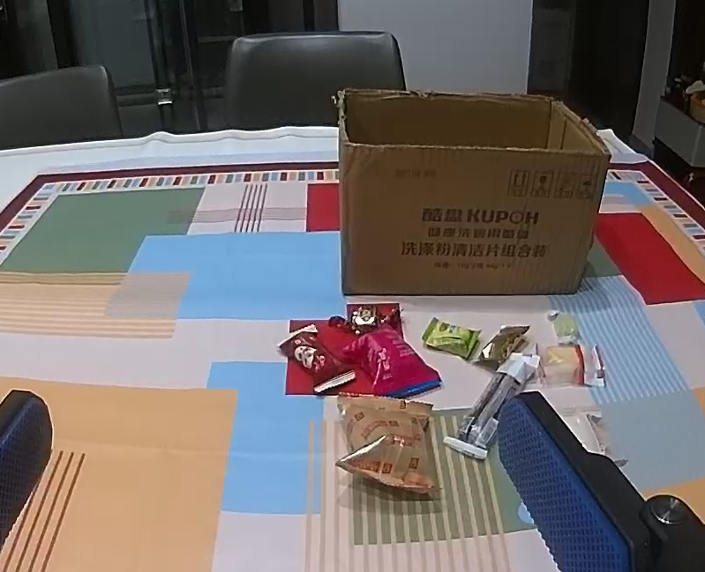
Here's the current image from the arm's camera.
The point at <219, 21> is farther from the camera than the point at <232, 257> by 0.960m.
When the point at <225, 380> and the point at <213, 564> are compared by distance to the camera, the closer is the point at <213, 564>.
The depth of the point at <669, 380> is 0.407m.
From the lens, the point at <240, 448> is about 0.361m away.
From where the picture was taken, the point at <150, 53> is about 1.556m away.
